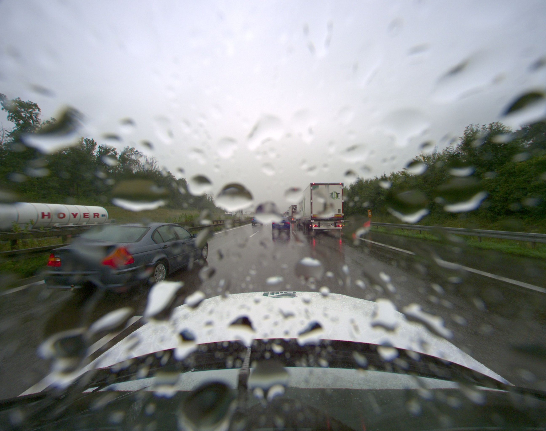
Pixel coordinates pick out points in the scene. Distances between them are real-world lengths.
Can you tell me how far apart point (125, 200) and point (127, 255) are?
7827 cm

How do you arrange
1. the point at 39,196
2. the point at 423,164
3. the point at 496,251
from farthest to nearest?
the point at 39,196 → the point at 423,164 → the point at 496,251

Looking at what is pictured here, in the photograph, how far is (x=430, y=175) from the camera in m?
18.6

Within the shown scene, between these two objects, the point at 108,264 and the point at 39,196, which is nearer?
the point at 108,264

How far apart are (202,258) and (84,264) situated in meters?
3.76

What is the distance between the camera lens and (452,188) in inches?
626

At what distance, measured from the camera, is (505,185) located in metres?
11.4

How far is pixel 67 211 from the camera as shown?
19.2 m

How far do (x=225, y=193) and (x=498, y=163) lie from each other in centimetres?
3739

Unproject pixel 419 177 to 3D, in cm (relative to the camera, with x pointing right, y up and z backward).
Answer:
(1305, 336, -1871)

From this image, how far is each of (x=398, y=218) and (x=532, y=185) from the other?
13.0m

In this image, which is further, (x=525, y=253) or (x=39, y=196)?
(x=39, y=196)

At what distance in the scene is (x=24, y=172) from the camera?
39496 mm

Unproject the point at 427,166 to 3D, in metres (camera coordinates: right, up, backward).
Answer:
(14.83, 4.61, -20.08)

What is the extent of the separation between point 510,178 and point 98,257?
1807 centimetres

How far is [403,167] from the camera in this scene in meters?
23.8

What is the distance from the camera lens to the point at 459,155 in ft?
48.7

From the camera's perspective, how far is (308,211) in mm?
16111

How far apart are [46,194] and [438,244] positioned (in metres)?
71.4

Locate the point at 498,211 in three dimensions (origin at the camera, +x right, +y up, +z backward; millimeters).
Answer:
(13259, 156, -12205)

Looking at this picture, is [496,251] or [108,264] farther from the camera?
[496,251]

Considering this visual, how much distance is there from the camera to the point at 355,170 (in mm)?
15477

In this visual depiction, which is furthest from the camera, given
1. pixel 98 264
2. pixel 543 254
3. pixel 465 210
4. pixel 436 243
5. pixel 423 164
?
pixel 423 164
